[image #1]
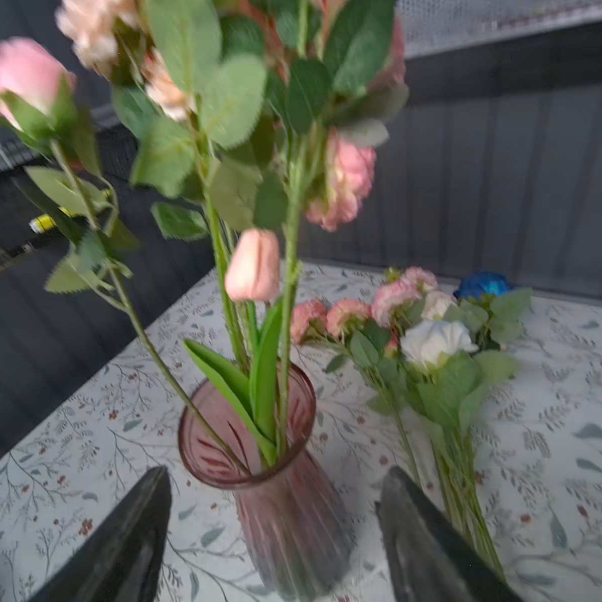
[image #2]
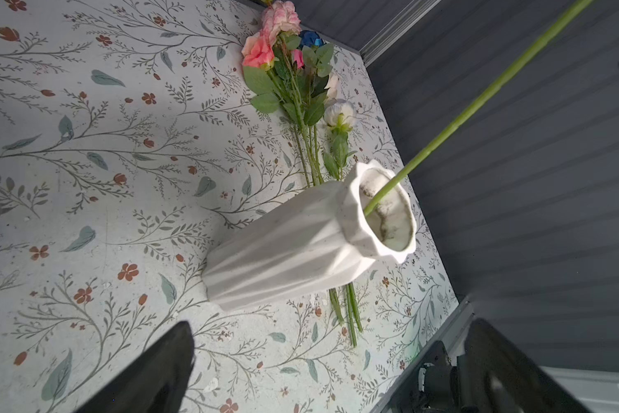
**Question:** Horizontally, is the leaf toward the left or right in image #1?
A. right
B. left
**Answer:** B

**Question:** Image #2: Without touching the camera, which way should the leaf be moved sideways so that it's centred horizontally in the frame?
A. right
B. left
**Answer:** A

